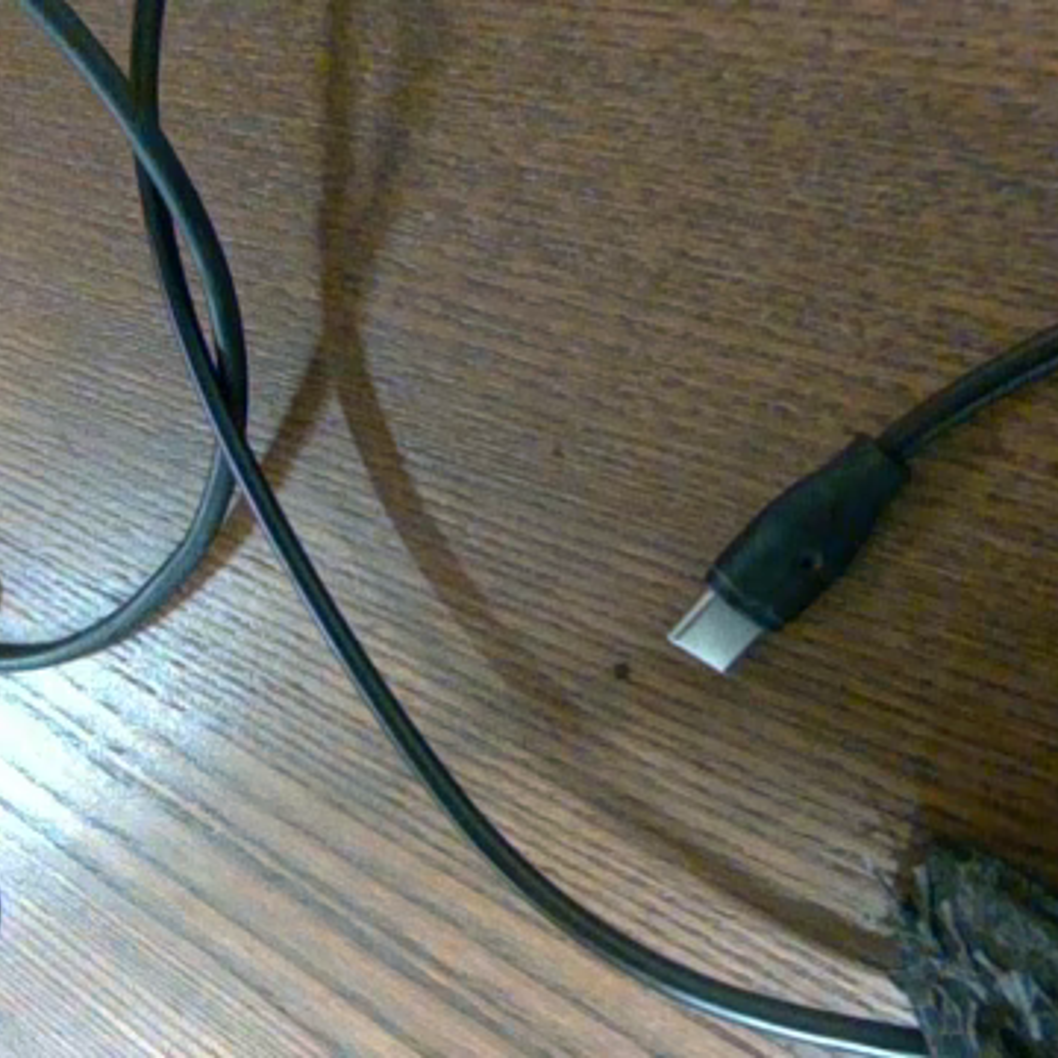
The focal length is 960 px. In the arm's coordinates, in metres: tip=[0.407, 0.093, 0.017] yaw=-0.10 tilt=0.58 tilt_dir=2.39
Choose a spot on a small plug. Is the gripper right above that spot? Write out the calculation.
Small plug: at (797, 545)
Where the gripper would land: (554, 796)
Error right in the picture ≈ 0.028 m
Error up in the picture ≈ 0.033 m
Picture right, in the arm's axes = (cos(yaw), sin(yaw)) = (cos(-0.10), sin(-0.10)) = (0.995, -0.100)
Picture up, in the arm's axes = (-sin(yaw), cos(yaw)) = (0.100, 0.995)
Move = error right × picture right + error up × picture up = 0.028 × (0.995, -0.100) + 0.033 × (0.100, 0.995) = (0.031, 0.030) m
Target = tip + move = (0.407, 0.093) + (0.031, 0.030) = (0.438, 0.123) m
Distance to move = √(0.031² + 0.030²) = 0.043 m
Lined up (within 0.02 m)? 0.043 ≥ 0.02, so no
